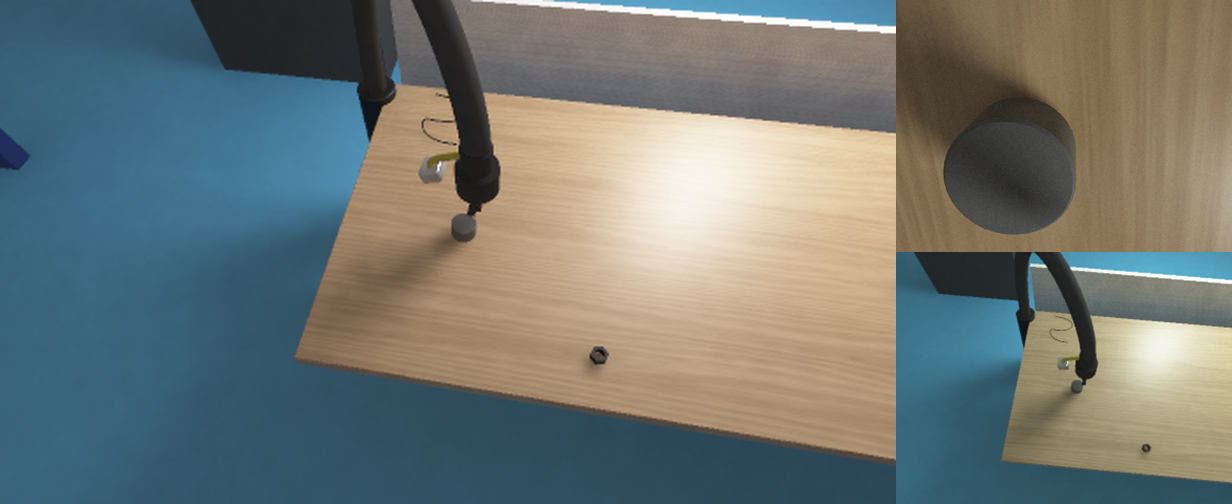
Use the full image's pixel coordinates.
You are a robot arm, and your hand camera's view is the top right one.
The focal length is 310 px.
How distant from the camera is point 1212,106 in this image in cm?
13.0

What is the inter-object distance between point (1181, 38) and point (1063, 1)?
4.9cm

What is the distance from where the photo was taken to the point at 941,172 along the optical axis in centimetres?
14.5

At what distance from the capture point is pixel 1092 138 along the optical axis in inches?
5.37

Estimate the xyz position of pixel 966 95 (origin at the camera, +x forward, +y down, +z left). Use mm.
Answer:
(132, -13, 42)

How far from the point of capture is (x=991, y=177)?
110 mm

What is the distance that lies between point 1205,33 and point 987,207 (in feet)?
0.355

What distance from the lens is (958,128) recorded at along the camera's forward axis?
0.450 ft

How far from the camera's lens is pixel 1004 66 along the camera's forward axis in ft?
0.418

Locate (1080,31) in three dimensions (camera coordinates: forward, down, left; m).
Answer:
(0.121, -0.038, -0.007)

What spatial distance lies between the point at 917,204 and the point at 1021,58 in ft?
0.291

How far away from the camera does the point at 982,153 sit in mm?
107

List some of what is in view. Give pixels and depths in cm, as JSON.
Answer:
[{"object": "cylinder", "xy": [1013, 167], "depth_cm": 10.9}]

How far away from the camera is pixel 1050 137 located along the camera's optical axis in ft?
0.343

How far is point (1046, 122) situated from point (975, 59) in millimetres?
42
